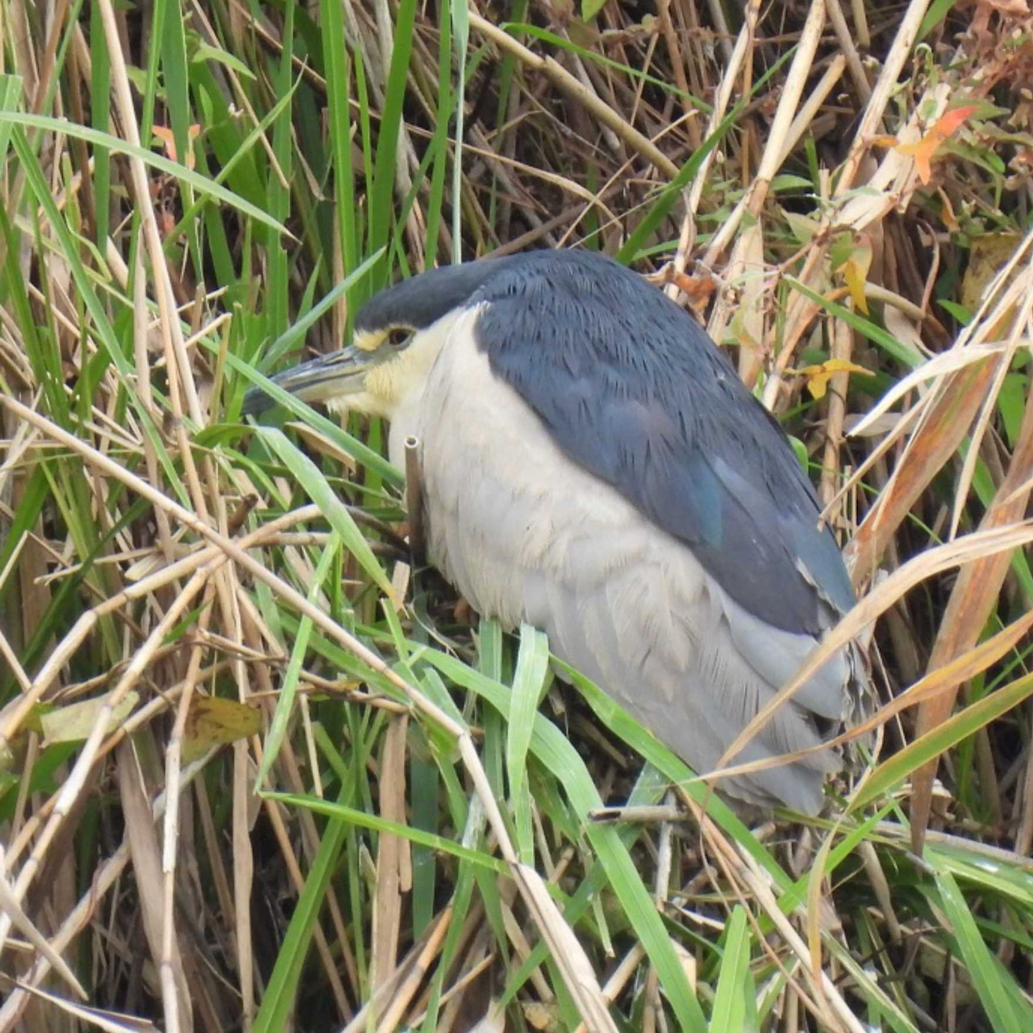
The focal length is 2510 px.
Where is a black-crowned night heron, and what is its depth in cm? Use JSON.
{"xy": [613, 500], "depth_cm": 142.3}
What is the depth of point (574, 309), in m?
1.502
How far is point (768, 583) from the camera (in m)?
1.398
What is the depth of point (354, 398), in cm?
158.2
